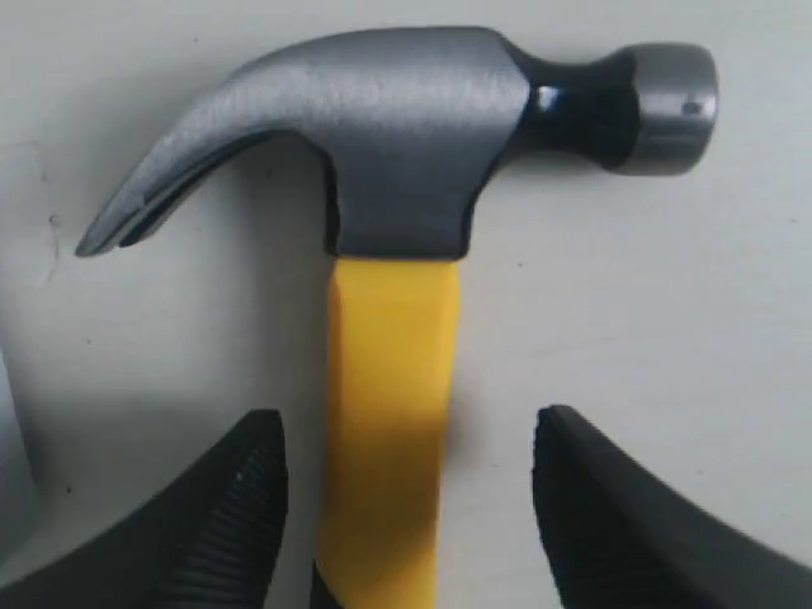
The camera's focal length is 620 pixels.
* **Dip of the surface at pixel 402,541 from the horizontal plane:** 12 deg
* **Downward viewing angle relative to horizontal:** 77 deg
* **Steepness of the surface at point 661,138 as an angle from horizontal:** 28 deg
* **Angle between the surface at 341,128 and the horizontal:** 7 deg
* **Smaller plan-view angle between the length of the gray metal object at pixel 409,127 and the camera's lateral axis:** 1 deg
